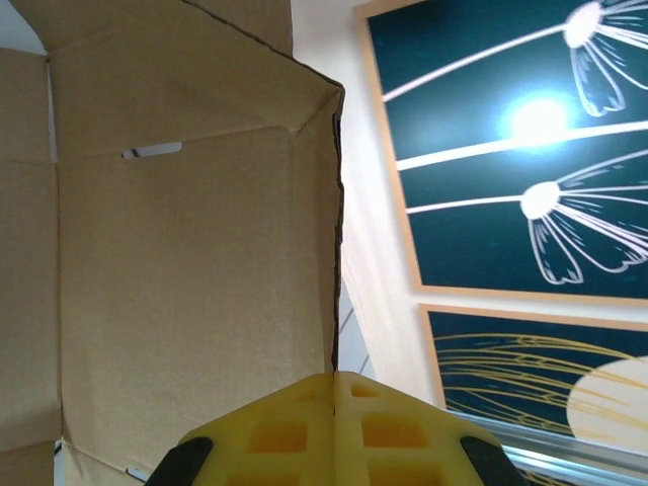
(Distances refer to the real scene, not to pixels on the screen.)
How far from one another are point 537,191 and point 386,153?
0.151 m

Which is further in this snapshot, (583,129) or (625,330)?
(625,330)

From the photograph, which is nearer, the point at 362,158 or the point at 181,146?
the point at 181,146

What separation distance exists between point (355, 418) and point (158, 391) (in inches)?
5.48

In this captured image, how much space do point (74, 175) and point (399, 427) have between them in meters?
0.201

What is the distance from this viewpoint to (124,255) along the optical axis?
18.3cm

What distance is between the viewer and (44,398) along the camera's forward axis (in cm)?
21.0

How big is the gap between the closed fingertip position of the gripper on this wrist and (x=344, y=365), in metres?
0.497

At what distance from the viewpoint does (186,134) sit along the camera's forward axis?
0.528 feet

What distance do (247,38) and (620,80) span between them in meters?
0.309

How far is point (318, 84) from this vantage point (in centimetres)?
13.1

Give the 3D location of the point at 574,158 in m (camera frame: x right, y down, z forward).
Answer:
(0.220, -0.078, 0.348)

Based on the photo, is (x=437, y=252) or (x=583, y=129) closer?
(x=583, y=129)

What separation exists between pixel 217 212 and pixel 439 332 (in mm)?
452

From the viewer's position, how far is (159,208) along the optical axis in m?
0.171

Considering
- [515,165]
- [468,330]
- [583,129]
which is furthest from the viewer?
[468,330]

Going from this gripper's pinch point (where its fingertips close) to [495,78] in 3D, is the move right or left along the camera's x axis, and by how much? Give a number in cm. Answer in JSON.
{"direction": "right", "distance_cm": 14.5}

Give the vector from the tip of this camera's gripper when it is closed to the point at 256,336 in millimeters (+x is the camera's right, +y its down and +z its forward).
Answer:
(-27, -1, 58)

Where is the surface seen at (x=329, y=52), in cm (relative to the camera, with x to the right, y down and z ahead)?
(0.6, -18.9, 38.6)

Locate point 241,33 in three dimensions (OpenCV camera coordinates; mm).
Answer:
(-28, -73, 136)

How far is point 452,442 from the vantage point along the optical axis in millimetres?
61

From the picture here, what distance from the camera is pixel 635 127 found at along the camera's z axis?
31.6 centimetres

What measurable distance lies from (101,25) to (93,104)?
3.5 cm

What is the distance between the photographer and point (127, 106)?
0.576ft

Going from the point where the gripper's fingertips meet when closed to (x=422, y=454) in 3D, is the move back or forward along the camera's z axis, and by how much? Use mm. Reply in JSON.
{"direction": "back", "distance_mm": 34}

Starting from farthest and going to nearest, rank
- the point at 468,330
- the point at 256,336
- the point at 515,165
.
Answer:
the point at 468,330
the point at 515,165
the point at 256,336

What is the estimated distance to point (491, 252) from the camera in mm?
436
